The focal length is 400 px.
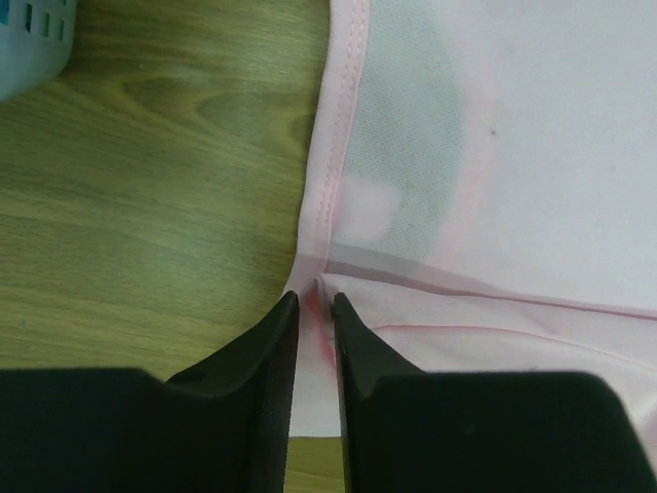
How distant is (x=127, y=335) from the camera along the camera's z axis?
0.179 metres

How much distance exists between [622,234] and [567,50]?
0.083 m

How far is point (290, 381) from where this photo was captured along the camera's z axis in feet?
0.371

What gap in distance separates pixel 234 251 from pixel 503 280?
0.120 metres

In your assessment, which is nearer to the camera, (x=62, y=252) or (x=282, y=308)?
(x=282, y=308)

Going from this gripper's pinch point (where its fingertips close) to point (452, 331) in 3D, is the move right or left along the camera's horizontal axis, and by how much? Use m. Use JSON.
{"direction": "right", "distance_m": 0.057}

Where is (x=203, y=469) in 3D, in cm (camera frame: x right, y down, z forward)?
(-1.6, 2.8, 5.1)

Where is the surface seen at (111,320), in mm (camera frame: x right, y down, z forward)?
(-97, 31, 177)

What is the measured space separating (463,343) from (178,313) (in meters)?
0.124

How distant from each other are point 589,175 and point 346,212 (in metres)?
0.104

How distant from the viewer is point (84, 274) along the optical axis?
16.9 centimetres

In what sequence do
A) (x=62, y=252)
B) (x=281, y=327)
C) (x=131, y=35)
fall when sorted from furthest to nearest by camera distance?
(x=62, y=252), (x=131, y=35), (x=281, y=327)

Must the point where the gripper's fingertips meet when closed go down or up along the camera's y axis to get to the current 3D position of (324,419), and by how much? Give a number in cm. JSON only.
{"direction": "down", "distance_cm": 5.7}

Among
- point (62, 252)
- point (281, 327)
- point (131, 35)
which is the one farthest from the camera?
point (62, 252)

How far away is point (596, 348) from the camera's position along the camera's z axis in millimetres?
181

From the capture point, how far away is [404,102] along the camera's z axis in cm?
15.5

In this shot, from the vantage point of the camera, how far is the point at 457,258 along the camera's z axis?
0.176 m

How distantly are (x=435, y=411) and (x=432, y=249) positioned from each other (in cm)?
14.7

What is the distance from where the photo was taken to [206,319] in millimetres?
179

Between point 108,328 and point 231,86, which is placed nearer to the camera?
point 231,86

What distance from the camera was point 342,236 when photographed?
170mm

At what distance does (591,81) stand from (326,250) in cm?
12.4

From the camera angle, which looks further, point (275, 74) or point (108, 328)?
point (108, 328)

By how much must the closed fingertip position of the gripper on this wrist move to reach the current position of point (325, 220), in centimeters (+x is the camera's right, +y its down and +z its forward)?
(0.4, -3.2, 1.8)

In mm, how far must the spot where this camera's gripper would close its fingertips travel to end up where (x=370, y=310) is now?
27

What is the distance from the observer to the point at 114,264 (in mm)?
169

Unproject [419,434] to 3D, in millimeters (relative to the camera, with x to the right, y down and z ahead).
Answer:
(7, 14, 31)
